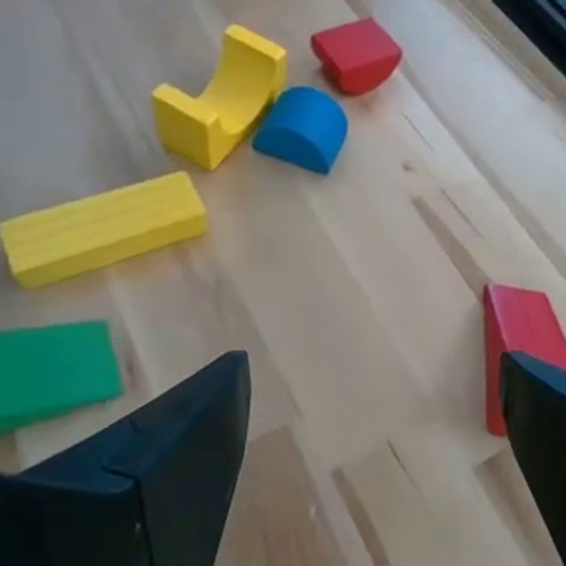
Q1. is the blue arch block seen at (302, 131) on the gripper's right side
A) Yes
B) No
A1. B

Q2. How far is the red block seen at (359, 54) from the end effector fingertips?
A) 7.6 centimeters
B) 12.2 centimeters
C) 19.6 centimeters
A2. C

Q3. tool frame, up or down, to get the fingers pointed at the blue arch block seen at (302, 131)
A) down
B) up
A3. B

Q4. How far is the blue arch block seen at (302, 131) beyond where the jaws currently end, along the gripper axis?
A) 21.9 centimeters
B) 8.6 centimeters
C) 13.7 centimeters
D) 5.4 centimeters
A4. C

